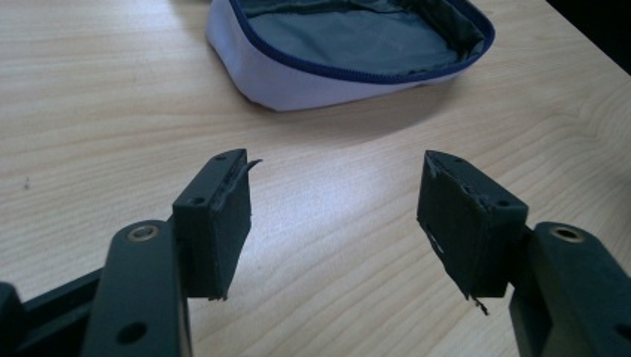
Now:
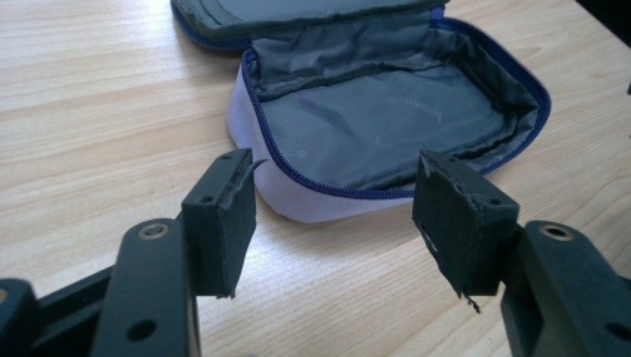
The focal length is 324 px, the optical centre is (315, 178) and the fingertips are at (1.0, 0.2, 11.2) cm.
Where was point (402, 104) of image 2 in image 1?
[368, 36]
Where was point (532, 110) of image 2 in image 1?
[479, 42]
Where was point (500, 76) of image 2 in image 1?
[453, 16]
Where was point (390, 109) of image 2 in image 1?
[357, 38]
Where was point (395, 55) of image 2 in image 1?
out of view
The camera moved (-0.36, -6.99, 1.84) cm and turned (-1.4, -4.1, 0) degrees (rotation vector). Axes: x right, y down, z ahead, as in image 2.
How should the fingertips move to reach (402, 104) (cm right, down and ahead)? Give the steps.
Match in image 1: (368, 36)
Lens distortion: small
Corrected for the turn = (368, 36) rotated by (1.4, 4.1, 0) degrees = (393, 24)
Disparity in y = 24 − 104 = -80 px
Pixels from centre = 24 − 178 = -154 px
Depth = (focal length × move down − pixels from centre × move ahead) / disparity = (324 × (-6.99) − (-154) × 1.84) / (-80) = (-2264.76 − (-283.36)) / (-80) = -1981.4 / (-80) = 24.8 cm
Right of the camera = (x − centre x) × depth / focal length = (402 − 315) × 24.8 / 324 = 6.7 cm
Down from the camera = (y − centre y) × depth / focal length = (104 − 178) × 24.8 / 324 = -5.7 cm
Offset = (right, down, depth) − fingertips = (6.7, -5.7, 24.8) − (1.0, 0.2, 11.2) = (5.7, -5.9, 13.6) cm
Would closing now pinch that exact spot? no
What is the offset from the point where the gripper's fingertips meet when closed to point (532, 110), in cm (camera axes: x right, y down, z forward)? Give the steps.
Match in image 1: (479, 42)
Lens distortion: small
Corrected for the turn = (479, 42) rotated by (1.4, 4.1, 0) degrees = (511, 27)
Disparity in y = 27 − 110 = -83 px
Pixels from centre = 27 − 178 = -151 px
Depth = (focal length × move down − pixels from centre × move ahead) / disparity = (324 × (-6.99) − (-151) × 1.84) / (-83) = (-2264.76 − (-277.84)) / (-83) = -1986.92 / (-83) = 23.9 cm
Right of the camera = (x − centre x) × depth / focal length = (532 − 315) × 23.9 / 324 = 16.0 cm
Down from the camera = (y − centre y) × depth / focal length = (110 − 178) × 23.9 / 324 = -5.0 cm
Offset = (right, down, depth) − fingertips = (16.0, -5.0, 23.9) − (1.0, 0.2, 11.2) = (15.0, -5.2, 12.7) cm
Would closing now pinch that exact spot? no
